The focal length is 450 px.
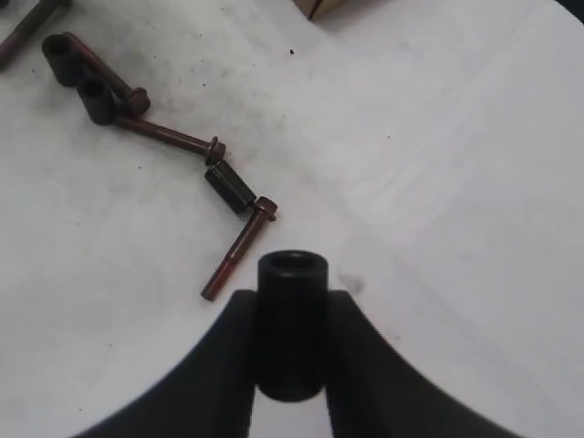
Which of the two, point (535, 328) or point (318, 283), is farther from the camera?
point (535, 328)

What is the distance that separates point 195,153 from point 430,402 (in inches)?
10.07

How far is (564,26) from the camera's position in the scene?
416 mm

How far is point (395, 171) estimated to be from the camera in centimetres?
33.7

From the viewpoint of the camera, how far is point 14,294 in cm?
25.9

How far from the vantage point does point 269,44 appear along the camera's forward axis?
34.0 centimetres

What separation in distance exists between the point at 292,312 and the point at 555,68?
40.2cm

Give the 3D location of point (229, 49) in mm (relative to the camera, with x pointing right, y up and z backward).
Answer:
(-47, 109, -331)

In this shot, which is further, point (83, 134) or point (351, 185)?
point (351, 185)

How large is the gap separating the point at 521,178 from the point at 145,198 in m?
0.29

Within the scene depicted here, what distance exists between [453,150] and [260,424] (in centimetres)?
24.1

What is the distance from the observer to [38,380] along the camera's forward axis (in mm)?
251

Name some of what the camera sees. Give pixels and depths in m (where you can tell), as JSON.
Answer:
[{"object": "black sleeve", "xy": [292, 268]}, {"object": "loose bolt", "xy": [239, 246], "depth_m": 0.289}]

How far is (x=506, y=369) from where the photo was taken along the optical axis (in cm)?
31.7

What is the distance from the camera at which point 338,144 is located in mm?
332

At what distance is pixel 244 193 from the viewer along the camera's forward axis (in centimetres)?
29.2

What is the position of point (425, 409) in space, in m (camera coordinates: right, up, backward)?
(0.020, -0.031, -0.068)

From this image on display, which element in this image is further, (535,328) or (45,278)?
(535,328)
